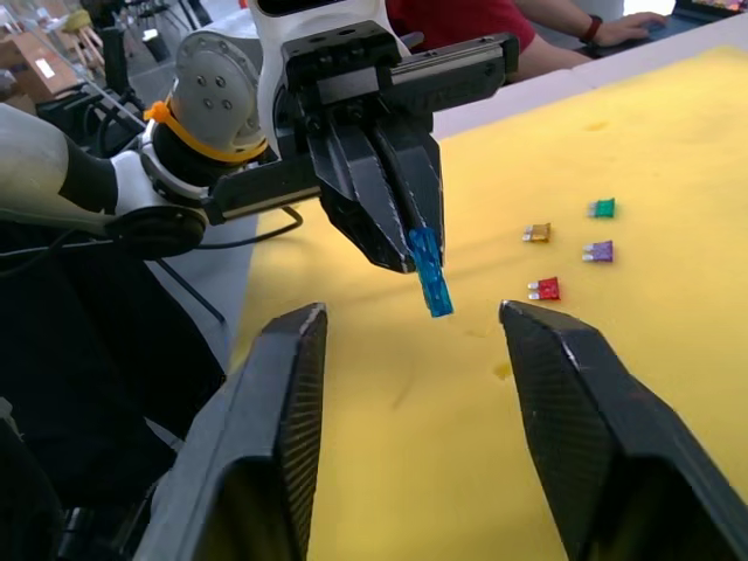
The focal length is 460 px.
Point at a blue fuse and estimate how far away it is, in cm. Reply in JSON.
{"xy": [424, 246], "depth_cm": 10.3}
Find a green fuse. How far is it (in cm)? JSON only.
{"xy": [603, 209], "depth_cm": 33.8}
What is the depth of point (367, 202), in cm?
11.4
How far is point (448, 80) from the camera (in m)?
0.151
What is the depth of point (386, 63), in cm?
14.6
